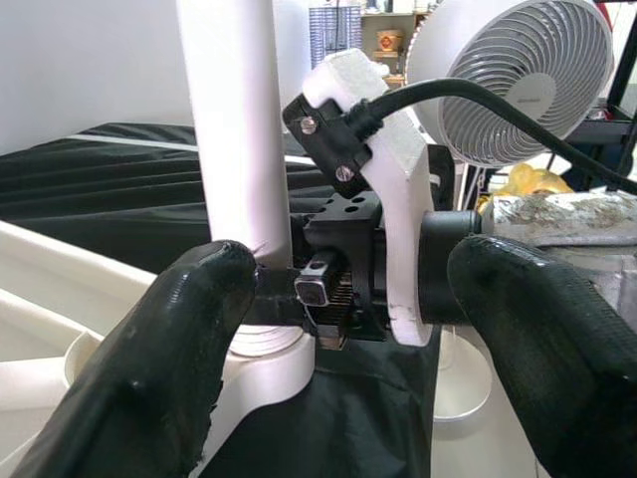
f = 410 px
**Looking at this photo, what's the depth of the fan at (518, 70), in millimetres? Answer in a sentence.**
Seen from the camera, the fan at (518, 70) lies at a depth of 488 millimetres.

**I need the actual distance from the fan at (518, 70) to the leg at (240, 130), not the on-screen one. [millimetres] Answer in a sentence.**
The fan at (518, 70) and the leg at (240, 130) sit about 463 millimetres from each other.

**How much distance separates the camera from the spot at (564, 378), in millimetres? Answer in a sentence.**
The scene depth at the spot at (564, 378) is 63 millimetres.

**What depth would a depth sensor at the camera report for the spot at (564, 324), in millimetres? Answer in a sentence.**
The picture puts the spot at (564, 324) at a depth of 64 millimetres.

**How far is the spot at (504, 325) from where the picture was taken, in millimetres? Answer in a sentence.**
The spot at (504, 325) sits 80 millimetres from the camera.

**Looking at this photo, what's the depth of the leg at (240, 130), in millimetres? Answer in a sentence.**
The distance between the lens and the leg at (240, 130) is 147 millimetres.

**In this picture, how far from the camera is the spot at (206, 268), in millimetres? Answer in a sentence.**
Looking through the camera, the spot at (206, 268) is about 81 millimetres away.

